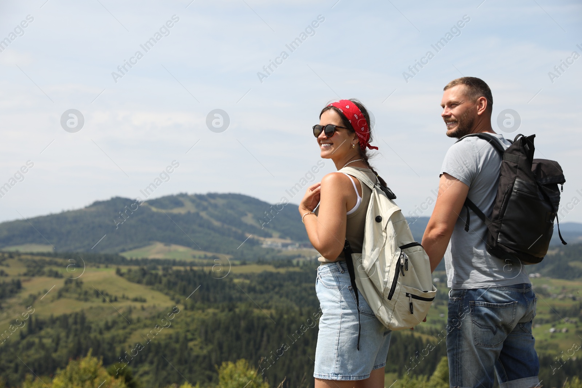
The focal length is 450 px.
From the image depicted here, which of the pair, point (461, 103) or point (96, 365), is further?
point (96, 365)

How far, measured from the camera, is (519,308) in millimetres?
2604

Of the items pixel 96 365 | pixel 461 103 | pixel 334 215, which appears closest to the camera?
pixel 334 215

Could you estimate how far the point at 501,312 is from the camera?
257cm

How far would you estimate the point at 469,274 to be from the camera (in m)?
2.68

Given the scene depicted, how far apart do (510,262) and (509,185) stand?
457 mm

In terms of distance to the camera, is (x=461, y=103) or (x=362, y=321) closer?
(x=362, y=321)

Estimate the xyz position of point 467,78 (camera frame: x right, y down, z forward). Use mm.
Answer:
(1148, -748, 2900)

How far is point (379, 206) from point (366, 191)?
0.12 m

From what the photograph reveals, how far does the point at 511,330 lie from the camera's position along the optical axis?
8.61 ft

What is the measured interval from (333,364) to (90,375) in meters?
32.6

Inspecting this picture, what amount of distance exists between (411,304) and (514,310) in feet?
2.18

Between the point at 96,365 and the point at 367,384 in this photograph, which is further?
the point at 96,365

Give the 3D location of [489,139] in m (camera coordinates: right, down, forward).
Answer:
(1.21, -0.33, 2.72)

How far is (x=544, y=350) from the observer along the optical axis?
77.3 meters

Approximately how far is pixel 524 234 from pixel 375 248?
2.86 ft

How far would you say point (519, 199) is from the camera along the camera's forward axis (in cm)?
254

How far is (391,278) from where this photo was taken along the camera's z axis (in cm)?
240

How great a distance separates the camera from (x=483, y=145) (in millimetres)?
2721

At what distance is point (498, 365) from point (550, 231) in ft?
2.95

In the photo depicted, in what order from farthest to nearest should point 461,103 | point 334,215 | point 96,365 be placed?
point 96,365 → point 461,103 → point 334,215

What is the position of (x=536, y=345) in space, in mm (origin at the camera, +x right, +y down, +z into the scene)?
(43025, 26560, 78312)

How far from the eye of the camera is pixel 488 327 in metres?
2.58
